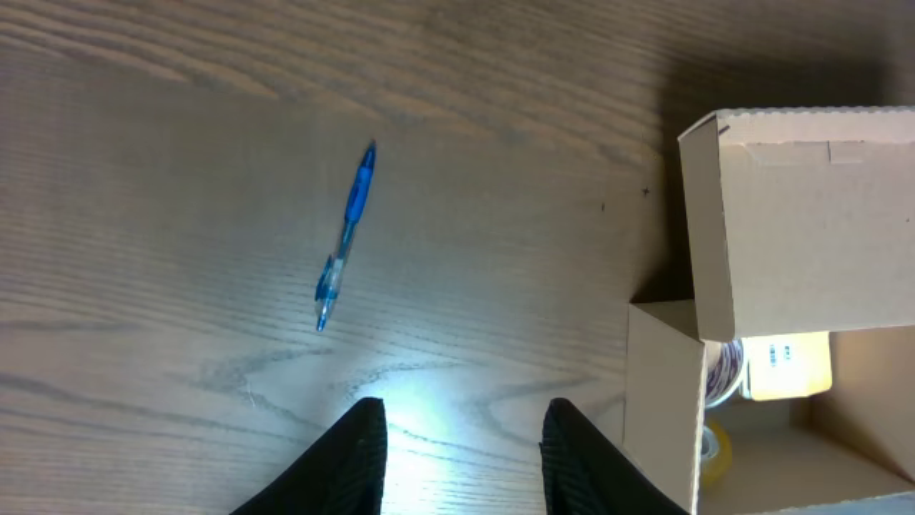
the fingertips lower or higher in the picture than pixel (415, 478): Higher.
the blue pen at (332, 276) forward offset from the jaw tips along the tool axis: 24 cm.
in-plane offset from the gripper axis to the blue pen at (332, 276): Left 10 cm and down 9 cm.
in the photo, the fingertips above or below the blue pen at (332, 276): Below.
